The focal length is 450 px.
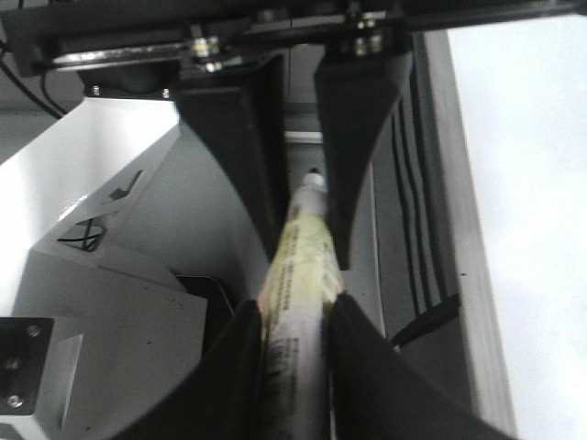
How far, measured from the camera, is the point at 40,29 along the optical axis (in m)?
0.123

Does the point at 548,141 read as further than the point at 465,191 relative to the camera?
No

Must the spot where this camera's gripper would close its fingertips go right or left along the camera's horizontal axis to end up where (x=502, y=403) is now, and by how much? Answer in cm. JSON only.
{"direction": "right", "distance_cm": 11.6}

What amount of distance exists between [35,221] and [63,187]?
0.159 ft

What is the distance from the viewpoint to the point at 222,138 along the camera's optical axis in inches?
4.70

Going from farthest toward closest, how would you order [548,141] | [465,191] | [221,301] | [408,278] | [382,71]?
[221,301]
[408,278]
[465,191]
[548,141]
[382,71]

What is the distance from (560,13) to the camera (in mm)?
112

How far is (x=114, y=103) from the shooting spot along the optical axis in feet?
1.627

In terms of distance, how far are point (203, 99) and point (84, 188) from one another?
0.433 metres

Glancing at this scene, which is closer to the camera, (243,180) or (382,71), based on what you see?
(382,71)

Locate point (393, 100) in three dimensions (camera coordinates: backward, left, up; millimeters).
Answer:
(-110, -24, 27)

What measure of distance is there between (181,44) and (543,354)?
0.246m

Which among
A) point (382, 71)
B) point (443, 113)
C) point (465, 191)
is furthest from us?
point (443, 113)

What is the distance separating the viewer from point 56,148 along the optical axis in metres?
0.504

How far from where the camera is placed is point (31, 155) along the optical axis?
507 mm

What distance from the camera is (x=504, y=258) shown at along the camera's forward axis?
11.11 inches

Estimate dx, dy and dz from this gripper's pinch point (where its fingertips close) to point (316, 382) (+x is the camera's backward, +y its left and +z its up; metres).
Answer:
(0.024, -0.003, -0.004)

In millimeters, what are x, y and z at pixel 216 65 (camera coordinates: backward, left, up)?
(-114, 20, 37)

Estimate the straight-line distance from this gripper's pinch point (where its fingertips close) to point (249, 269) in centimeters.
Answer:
106.3

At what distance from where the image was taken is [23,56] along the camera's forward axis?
0.126 meters

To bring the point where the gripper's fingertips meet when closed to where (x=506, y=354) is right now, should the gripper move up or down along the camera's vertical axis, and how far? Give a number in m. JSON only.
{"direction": "down", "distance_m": 0.053}

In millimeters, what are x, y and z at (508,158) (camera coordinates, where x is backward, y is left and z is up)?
(-299, -140, 35)

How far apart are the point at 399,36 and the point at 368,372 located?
7.5 centimetres

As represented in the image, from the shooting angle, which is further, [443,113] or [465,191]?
[443,113]

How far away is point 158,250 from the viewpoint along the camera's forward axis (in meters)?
1.179

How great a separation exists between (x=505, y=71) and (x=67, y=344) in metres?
0.491

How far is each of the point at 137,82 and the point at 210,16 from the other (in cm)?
38.7
